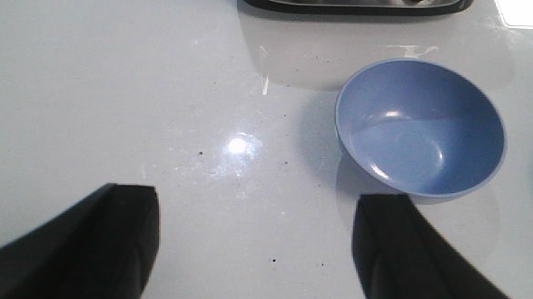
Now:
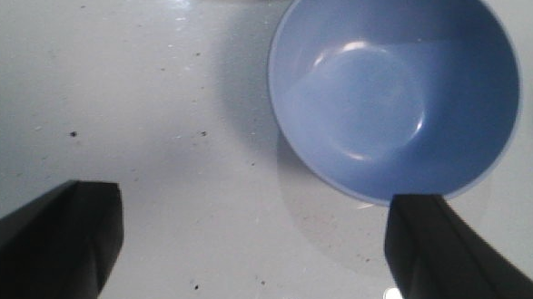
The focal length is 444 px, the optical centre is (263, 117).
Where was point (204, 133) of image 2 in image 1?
[286, 162]
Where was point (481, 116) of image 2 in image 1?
[480, 156]
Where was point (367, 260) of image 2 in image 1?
hidden
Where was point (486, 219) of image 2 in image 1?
[495, 243]
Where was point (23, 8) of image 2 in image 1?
[178, 81]
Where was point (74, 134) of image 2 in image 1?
[199, 154]
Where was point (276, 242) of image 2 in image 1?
[333, 239]
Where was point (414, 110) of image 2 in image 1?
[436, 161]
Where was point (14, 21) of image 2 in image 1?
[171, 88]
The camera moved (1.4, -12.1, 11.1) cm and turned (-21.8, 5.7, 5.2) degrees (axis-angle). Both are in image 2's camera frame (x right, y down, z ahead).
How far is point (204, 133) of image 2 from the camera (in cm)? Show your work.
Same point in image 1: (286, 162)
Lens distortion: small
Without the rotation = (286, 162) rotated by (21.8, -5.7, -5.2) degrees = (238, -11)
Parallax in y = -11 - 133 = -144 px
Pixels from centre = -11 - 117 = -128 px
Depth = (focal length · move down - pixels from centre · move ahead) / parallax = (444 · (-12.1) - (-128) · 11.1) / (-144) = (-5372.4 - (-1420.8)) / (-144) = -3951.6 / (-144) = 27.4 cm
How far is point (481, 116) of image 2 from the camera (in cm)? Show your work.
Same point in image 1: (480, 156)
Lens distortion: small
Without the rotation = (480, 156) rotated by (21.8, -5.7, -5.2) degrees = (431, -33)
Parallax in y = -33 - 116 = -149 px
Pixels from centre = -33 - 117 = -150 px
Depth = (focal length · move down - pixels from centre · move ahead) / parallax = (444 · (-12.1) - (-150) · 11.1) / (-149) = (-5372.4 - (-1665)) / (-149) = -3707.4 / (-149) = 24.9 cm
